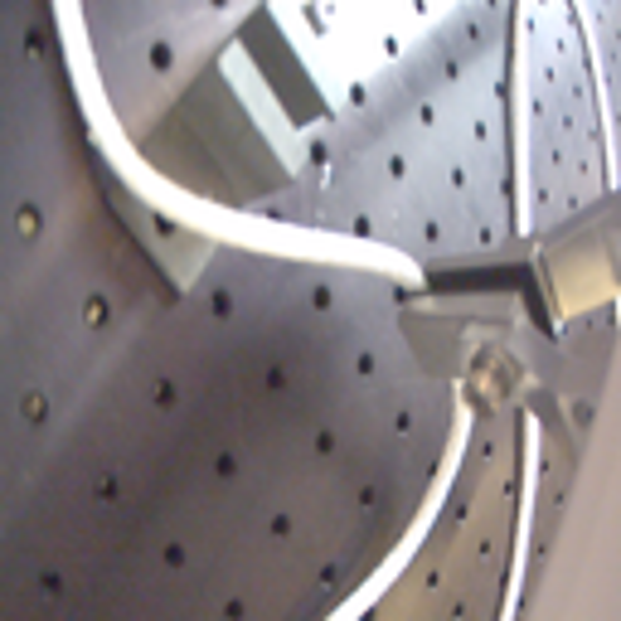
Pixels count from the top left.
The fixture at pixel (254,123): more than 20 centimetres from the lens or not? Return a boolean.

false

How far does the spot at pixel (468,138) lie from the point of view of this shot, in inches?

approx. 7.9 inches

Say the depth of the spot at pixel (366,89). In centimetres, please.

approx. 16.8 centimetres

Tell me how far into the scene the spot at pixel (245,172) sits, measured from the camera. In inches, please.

approx. 5.0 inches

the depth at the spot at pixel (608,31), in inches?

approx. 11.7 inches

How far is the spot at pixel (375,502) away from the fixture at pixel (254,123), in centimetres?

approx. 10.7 centimetres

